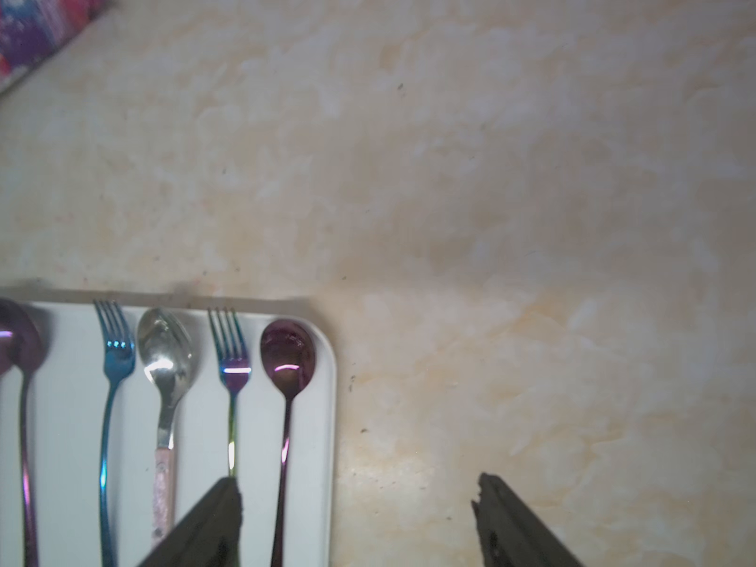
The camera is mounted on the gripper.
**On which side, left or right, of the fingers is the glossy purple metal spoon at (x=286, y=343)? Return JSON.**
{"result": "left"}

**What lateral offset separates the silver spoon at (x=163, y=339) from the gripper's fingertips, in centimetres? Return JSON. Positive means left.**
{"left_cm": 14.3}

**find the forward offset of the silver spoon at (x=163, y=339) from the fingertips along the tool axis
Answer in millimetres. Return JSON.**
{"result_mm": 116}

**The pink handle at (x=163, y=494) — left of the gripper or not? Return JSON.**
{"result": true}

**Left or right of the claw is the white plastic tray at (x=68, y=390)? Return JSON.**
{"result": "left"}

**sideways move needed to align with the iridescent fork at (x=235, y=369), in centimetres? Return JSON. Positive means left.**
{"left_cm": 9.7}

